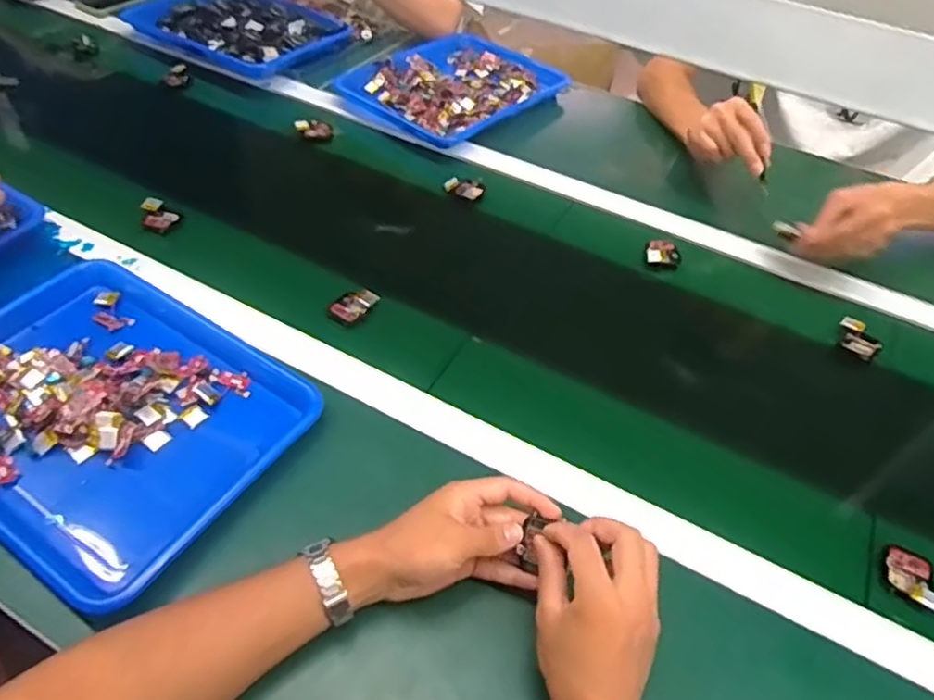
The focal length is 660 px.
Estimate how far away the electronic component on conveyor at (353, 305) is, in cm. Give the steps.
Edge pixels: (334, 320), (373, 292)
True size ~ 5.2 cm
Size in pixels = sqrt((373 - 334)**2 + (320 - 292)**2) = 48 px
Distance from the camera = focal length * true size / size in pixels = 660 * 5.2 / 48 = 71.5 cm
